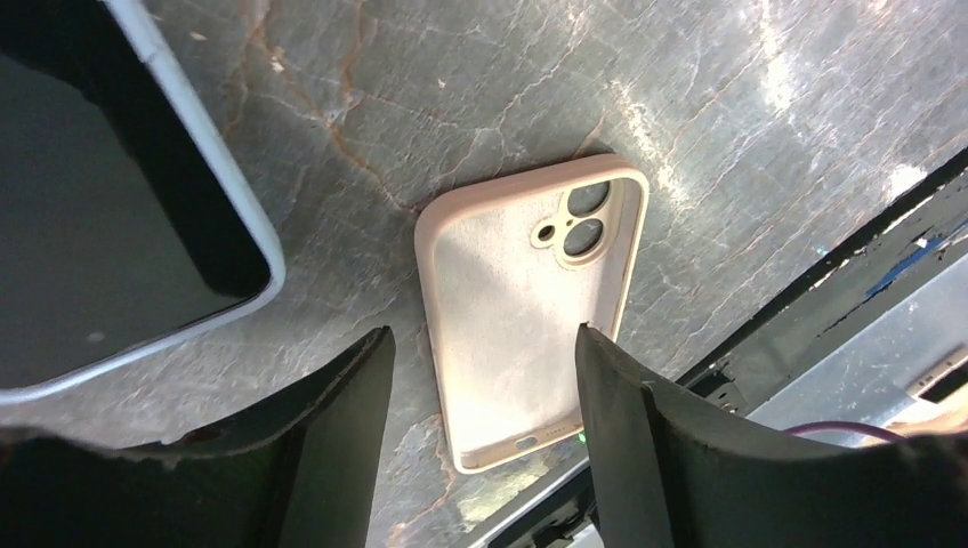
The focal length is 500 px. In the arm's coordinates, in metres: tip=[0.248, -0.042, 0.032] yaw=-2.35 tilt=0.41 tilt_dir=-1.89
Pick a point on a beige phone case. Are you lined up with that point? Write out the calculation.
Beige phone case: pixel (513, 291)
Spot straight below the gripper: (462, 292)
Offset right in the image ≈ 0.018 m
Offset up in the image ≈ -0.007 m
Image right, in the arm's axes = (cos(yaw), sin(yaw)) = (cos(-2.35), sin(-2.35)) = (-0.703, -0.711)
Image up, in the arm's axes = (-sin(yaw), cos(yaw)) = (0.711, -0.703)
Move = offset right × image right + offset up × image up = 0.018 × (-0.703, -0.711) + (-0.007) × (0.711, -0.703) = (-0.018, -0.008) m
Target = tip + move = (0.248, -0.042) + (-0.018, -0.008) = (0.230, -0.050) m
Distance to move = √((-0.018)² + (-0.008)²) = 0.01970 m
Lined up (within 0.02 m)? 0.01970 < 0.02, so yes
